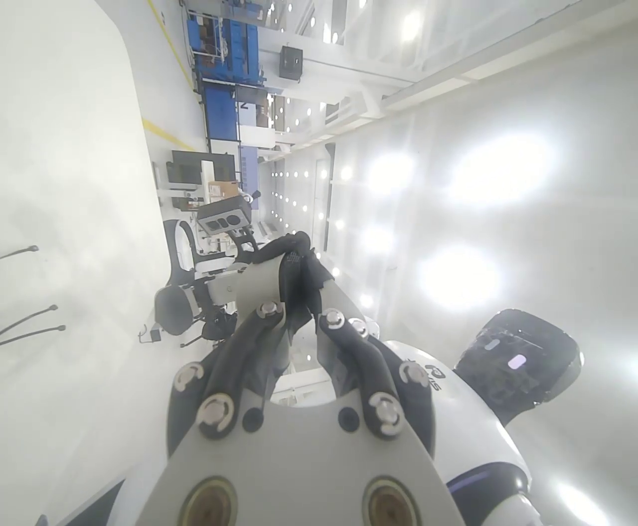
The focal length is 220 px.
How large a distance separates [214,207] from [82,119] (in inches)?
10.72

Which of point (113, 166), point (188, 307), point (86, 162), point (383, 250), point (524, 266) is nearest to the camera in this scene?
point (188, 307)

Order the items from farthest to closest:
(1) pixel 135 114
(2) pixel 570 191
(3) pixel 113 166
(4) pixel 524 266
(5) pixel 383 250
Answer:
(5) pixel 383 250 → (4) pixel 524 266 → (2) pixel 570 191 → (1) pixel 135 114 → (3) pixel 113 166

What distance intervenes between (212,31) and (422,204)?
496.1 centimetres

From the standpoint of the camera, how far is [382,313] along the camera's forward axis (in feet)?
16.53

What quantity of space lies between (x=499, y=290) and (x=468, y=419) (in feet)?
12.50

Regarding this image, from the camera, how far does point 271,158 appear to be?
6.34m

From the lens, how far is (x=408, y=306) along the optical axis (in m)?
4.42

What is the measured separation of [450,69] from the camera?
333.1 cm

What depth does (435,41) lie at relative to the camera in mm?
3595

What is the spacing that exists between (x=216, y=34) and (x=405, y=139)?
3.97 meters

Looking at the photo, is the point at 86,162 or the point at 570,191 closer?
the point at 86,162

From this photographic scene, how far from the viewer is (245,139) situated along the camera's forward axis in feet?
18.80

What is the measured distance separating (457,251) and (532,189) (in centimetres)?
116.8

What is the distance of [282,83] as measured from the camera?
455.8 centimetres

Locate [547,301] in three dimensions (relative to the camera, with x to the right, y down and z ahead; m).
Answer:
(3.032, 0.503, 2.802)

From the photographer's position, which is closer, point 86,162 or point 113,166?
point 86,162

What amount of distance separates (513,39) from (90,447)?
555.7cm

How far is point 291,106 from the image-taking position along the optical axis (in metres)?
6.07

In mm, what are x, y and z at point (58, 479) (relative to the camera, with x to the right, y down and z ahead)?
(-283, 249, 253)

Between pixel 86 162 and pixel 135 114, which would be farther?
pixel 135 114

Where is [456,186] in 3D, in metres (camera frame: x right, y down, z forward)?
(2.421, -1.209, 3.602)

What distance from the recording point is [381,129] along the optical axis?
15.762 feet
